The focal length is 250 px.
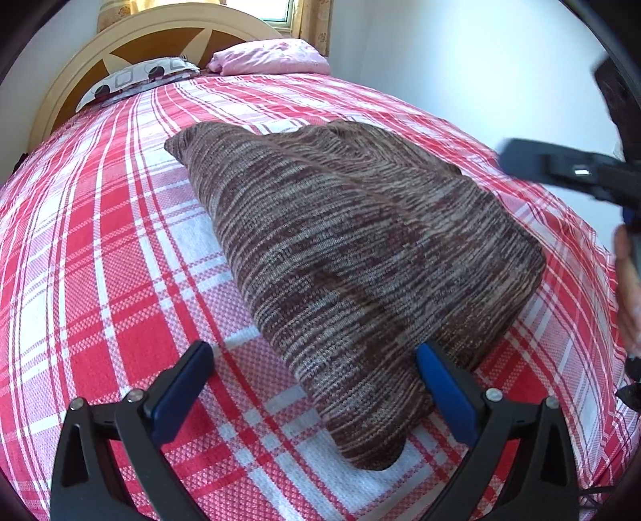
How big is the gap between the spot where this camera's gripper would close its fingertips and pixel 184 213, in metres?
0.14

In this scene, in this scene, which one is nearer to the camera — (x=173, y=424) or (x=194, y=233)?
(x=173, y=424)

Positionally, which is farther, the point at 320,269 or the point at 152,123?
the point at 152,123

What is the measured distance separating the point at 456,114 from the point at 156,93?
164.8 cm

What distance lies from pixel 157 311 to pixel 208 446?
8.0cm

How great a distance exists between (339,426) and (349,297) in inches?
2.18

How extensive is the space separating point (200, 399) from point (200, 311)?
0.05m

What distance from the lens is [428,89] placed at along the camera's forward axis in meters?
1.21

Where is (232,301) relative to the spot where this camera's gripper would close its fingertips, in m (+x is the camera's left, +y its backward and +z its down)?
(0.046, -0.003, -0.018)

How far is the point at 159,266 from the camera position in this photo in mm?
139

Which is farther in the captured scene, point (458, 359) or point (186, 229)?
point (186, 229)

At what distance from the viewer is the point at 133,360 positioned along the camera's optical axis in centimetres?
9.9

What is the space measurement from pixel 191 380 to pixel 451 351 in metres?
0.12

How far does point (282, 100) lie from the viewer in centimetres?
41.8

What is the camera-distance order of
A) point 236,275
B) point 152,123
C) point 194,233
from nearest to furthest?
point 236,275 < point 194,233 < point 152,123

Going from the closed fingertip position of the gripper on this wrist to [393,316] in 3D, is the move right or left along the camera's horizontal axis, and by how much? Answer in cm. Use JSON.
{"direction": "right", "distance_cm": 3.6}

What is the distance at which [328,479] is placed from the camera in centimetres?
7.9

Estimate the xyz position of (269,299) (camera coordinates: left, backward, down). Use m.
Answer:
(0.019, -0.106, 0.012)

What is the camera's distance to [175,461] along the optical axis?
0.241ft

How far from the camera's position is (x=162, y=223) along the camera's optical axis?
0.532 feet

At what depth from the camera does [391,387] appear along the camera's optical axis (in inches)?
3.52

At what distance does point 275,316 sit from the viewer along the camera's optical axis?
0.343 ft

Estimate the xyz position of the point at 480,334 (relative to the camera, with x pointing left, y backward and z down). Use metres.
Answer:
(-0.086, -0.102, 0.031)

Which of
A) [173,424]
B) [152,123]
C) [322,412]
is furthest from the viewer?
[152,123]

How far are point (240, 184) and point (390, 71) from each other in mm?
2059

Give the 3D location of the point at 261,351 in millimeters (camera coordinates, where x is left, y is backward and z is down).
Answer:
(26, -118, 40)

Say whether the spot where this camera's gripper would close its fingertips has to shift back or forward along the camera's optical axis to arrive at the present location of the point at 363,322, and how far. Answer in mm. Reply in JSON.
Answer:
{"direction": "back", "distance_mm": 32}
